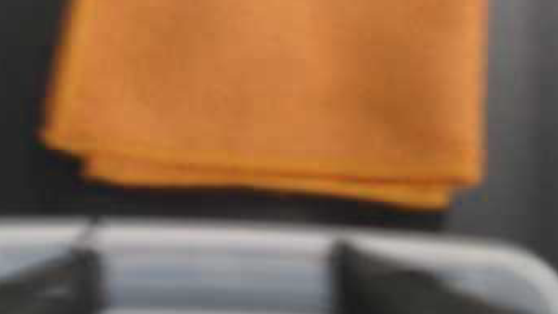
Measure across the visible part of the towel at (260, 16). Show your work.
Real size ≈ 15.1 cm
Opposite edges: (69, 11), (485, 24)
Size in pixels = √((485 - 69)² + (24 - 11)²) = 416 px
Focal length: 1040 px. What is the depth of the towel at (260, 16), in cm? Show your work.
Distance from the camera = focal length · real size / size in pixels = 1040 · 15.1 / 416 = 37.8 cm
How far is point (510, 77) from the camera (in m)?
0.385
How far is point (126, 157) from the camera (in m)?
0.362
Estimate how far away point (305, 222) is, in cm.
36.9
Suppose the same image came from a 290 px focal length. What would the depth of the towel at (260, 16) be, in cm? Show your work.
Distance from the camera = focal length · real size / size in pixels = 290 · 15.1 / 416 = 10.5 cm
